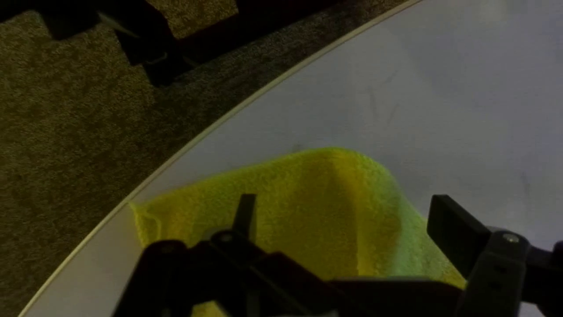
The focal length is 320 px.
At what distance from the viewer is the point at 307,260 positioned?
18.1 centimetres

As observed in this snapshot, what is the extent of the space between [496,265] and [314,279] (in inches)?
2.08

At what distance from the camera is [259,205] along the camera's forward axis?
17.5 centimetres

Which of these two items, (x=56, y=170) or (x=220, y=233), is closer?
(x=220, y=233)

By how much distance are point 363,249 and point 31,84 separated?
1.072 m

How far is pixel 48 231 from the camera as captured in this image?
0.991m

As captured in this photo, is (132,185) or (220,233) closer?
(220,233)

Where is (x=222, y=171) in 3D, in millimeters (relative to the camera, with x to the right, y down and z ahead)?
(-33, 6, 177)

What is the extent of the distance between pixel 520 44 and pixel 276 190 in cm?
14.8

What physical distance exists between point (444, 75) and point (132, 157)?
942 mm

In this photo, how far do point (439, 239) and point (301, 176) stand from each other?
73 millimetres

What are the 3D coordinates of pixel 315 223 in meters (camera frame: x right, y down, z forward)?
(0.018, 0.035, 0.178)

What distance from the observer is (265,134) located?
174mm

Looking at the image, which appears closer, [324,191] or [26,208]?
[324,191]

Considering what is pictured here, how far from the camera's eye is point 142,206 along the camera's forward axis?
0.582 ft

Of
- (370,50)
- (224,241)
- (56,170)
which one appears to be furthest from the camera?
(56,170)

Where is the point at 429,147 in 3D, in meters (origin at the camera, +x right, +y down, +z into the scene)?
(0.081, -0.007, 0.178)

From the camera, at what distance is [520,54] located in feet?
0.553

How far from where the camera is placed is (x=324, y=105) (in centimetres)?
17.1

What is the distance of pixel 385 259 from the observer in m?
0.176

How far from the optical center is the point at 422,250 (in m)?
0.180

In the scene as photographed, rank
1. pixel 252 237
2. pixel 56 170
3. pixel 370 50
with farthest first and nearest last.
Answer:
pixel 56 170 → pixel 370 50 → pixel 252 237

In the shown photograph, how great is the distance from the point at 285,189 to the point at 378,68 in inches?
3.18
